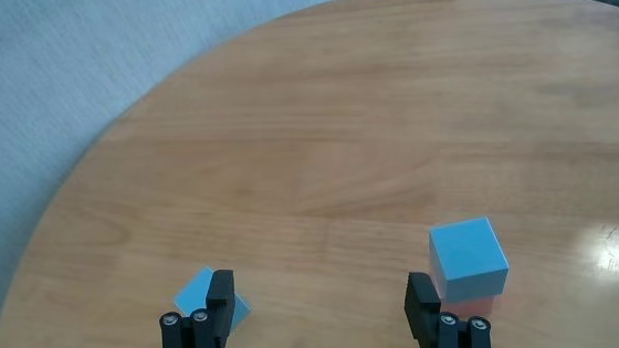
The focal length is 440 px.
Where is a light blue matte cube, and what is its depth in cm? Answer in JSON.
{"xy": [469, 261], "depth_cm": 21.0}
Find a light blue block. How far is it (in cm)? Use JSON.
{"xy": [189, 299], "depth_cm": 27.2}
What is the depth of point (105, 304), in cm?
32.5
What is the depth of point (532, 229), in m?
0.27
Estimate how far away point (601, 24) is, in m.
0.37
